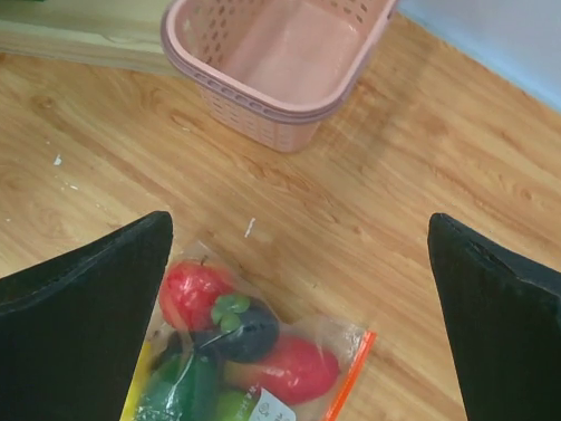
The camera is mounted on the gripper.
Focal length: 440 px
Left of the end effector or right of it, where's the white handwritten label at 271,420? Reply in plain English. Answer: Compared with the jaws, the white handwritten label at 271,420 is off to the left.
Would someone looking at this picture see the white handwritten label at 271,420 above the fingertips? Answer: No.
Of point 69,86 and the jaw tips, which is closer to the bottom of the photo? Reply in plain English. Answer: The jaw tips are closer to the bottom edge than point 69,86.
